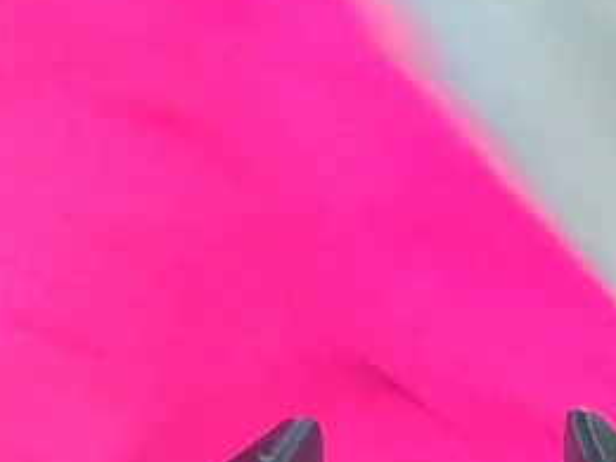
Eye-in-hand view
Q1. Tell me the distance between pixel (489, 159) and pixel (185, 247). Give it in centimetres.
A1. 11.1 cm

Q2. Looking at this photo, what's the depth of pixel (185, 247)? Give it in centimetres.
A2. 33.8 cm

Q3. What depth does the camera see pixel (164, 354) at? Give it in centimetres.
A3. 33.4 cm

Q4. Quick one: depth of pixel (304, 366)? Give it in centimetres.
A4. 32.9 cm

